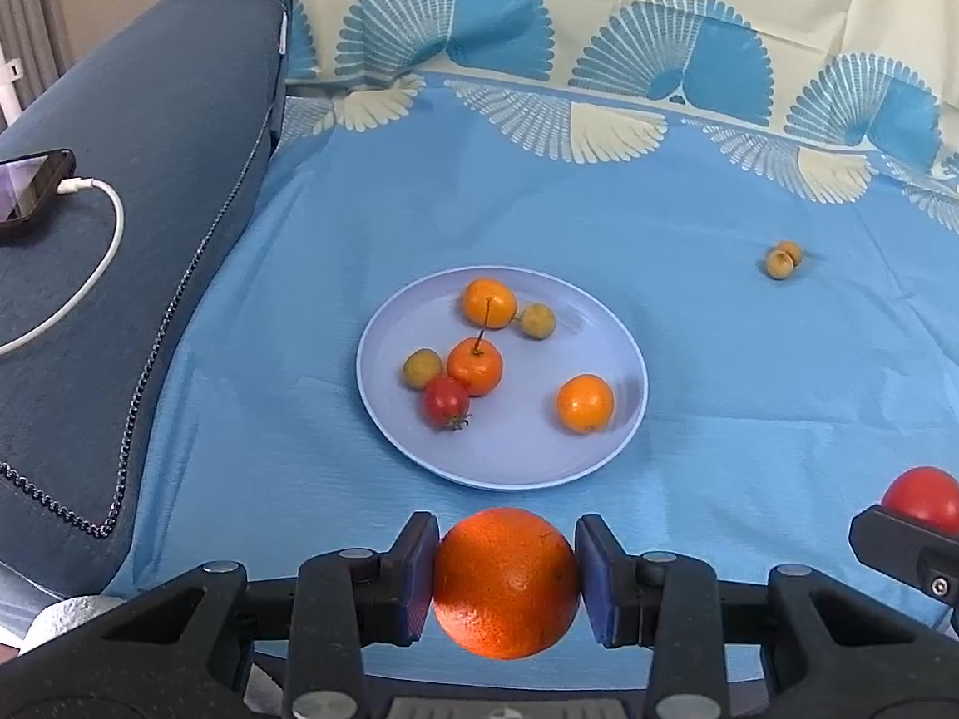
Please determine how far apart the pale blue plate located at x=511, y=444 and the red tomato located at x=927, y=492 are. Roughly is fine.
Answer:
26cm or so.
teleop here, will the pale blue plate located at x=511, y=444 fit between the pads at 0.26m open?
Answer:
yes
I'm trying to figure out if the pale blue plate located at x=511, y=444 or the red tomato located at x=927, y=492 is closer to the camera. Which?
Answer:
The nearer one is the red tomato.
